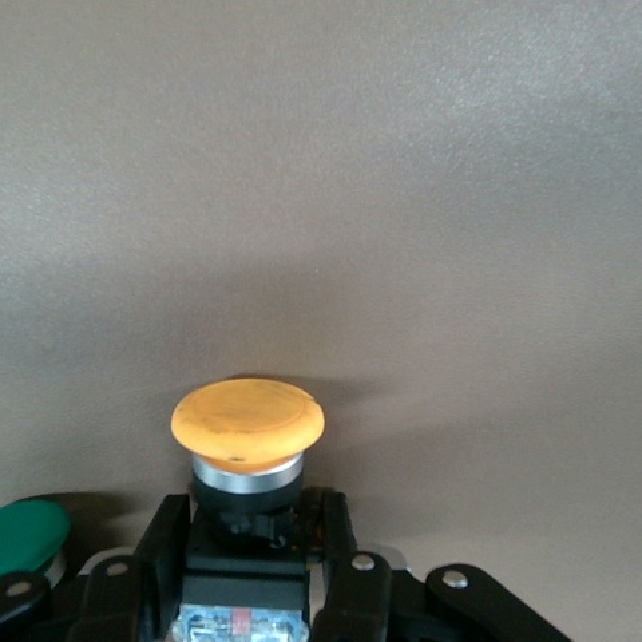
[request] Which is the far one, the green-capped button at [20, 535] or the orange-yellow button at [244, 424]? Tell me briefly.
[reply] I'd go with the green-capped button.
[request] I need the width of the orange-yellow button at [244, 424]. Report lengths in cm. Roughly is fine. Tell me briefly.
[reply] Looks like 4 centimetres.
